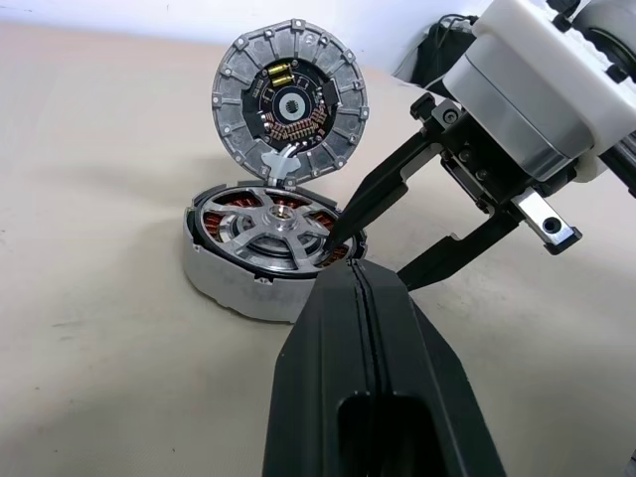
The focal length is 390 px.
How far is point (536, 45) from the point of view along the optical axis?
108 millimetres

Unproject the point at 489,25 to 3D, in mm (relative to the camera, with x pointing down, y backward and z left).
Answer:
(-63, -113, -50)

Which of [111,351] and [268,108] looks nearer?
[111,351]

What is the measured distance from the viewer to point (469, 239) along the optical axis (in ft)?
0.559

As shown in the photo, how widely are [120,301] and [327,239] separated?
3.86 inches

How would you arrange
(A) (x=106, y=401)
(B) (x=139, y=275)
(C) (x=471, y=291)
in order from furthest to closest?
(C) (x=471, y=291), (B) (x=139, y=275), (A) (x=106, y=401)

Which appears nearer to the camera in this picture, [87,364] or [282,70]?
[87,364]

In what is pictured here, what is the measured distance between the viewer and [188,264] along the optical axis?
18.6 centimetres

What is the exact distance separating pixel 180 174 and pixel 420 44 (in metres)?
0.964

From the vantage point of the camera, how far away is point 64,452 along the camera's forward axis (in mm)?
126

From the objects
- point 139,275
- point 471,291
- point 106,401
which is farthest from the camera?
point 471,291

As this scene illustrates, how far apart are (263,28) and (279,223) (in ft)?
0.331

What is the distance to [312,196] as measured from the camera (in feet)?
0.770

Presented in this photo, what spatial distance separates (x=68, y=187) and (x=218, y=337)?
0.403ft

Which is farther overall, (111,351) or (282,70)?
(282,70)

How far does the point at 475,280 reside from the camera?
25.1 cm

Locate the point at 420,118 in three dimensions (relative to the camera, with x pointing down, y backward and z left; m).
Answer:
(-0.055, -0.177, -0.046)

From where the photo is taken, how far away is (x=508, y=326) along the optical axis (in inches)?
9.00

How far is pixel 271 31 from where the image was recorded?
20.0 centimetres

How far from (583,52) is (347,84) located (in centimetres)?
13.3

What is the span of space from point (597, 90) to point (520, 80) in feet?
0.066

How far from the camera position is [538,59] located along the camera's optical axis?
0.359 feet

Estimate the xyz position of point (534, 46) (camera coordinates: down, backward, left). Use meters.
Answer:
(-0.054, -0.108, -0.060)
